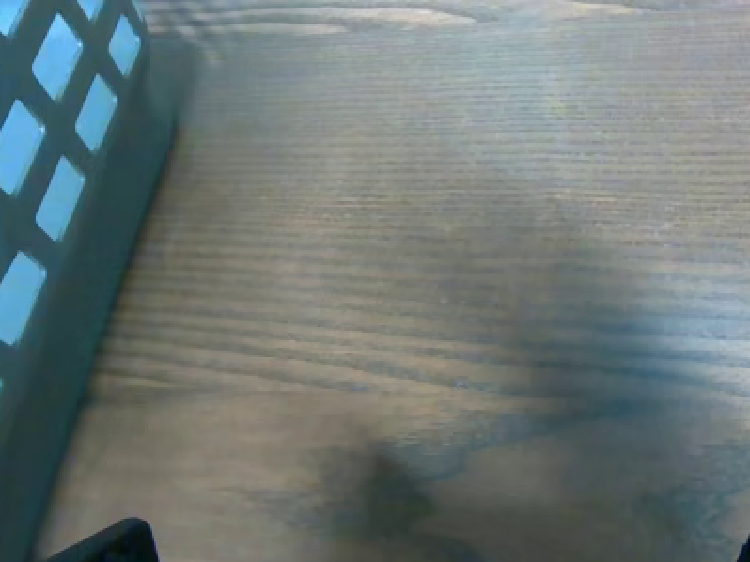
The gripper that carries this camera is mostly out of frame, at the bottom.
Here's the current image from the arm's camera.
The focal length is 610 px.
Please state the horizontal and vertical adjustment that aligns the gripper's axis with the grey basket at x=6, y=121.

0.117 m to the left; 0.053 m up

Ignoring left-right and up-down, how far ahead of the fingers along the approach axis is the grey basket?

0.101 m

